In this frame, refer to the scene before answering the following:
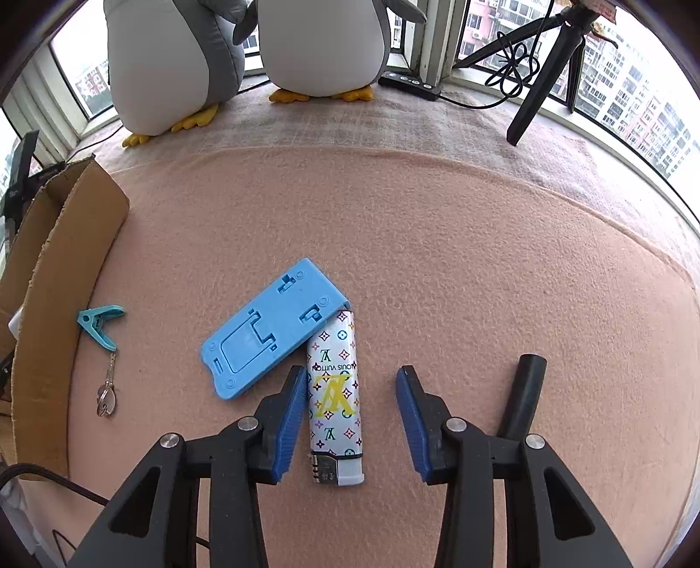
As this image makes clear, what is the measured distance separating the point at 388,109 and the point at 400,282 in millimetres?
181

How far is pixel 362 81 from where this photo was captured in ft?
0.619

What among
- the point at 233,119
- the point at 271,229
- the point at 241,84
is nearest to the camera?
the point at 271,229

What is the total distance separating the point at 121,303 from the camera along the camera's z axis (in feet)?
0.456

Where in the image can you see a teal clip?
(97, 324)

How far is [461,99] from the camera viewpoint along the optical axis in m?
0.215

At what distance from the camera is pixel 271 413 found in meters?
0.083

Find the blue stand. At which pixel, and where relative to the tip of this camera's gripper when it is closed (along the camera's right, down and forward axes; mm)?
(267, 328), offset (-41, -25, -4)

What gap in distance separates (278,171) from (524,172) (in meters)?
0.203

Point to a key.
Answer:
(106, 393)

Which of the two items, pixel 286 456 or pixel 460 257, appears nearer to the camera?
pixel 286 456

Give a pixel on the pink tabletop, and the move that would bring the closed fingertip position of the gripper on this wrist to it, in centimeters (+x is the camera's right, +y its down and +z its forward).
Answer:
[481,271], offset (7.4, -5.5, 1.4)

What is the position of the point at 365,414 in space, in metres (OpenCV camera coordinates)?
(0.007, 0.052, 0.119)

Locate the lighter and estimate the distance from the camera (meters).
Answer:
(335, 400), 0.111 meters

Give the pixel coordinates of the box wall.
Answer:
(52, 279)

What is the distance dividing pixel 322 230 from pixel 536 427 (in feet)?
0.552

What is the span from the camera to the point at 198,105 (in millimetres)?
192

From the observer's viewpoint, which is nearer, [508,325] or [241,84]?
[508,325]

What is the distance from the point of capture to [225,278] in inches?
5.64

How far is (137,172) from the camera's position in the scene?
186mm

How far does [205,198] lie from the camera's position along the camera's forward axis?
0.166 meters

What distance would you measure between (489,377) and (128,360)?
0.701ft

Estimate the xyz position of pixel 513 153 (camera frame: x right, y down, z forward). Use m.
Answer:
(0.147, -0.137, 0.185)
